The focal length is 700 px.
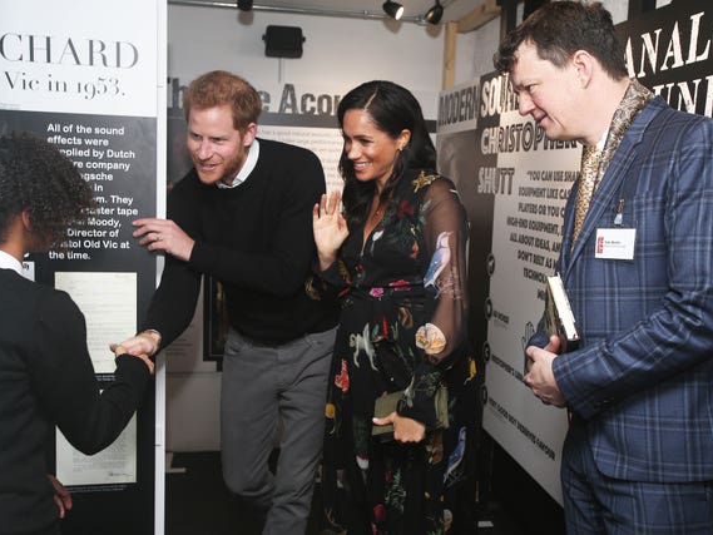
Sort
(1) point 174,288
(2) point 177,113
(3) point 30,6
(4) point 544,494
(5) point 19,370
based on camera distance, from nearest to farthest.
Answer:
(5) point 19,370 < (3) point 30,6 < (1) point 174,288 < (4) point 544,494 < (2) point 177,113

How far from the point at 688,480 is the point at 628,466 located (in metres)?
0.11

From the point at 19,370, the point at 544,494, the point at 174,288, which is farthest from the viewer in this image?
the point at 544,494

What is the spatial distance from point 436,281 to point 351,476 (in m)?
0.71

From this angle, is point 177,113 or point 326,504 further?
point 177,113

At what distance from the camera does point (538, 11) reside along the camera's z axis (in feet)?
4.98

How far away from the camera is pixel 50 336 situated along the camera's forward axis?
48.5 inches

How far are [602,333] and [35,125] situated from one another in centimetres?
143

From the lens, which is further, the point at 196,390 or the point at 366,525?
the point at 196,390

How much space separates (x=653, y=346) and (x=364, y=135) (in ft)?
3.88

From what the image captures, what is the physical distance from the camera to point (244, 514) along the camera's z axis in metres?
3.44

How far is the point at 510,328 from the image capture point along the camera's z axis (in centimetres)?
310

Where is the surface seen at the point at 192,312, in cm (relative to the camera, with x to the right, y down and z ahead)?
(-52, 14, 221)

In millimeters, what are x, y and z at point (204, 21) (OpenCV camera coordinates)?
(-873, -1416, 4057)

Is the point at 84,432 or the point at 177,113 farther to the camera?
the point at 177,113

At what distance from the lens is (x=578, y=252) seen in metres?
1.42

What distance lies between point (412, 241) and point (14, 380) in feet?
3.81

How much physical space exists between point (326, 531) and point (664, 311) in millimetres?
1497

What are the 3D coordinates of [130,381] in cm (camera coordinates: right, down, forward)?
(-51, 26, 159)

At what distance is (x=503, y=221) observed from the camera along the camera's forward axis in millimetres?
3227

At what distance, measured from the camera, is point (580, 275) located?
1.42 m

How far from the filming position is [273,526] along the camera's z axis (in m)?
2.46

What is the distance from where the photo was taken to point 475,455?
2.20 m
